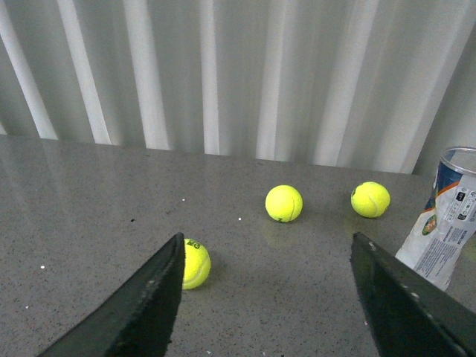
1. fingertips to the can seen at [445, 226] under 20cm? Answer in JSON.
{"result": false}
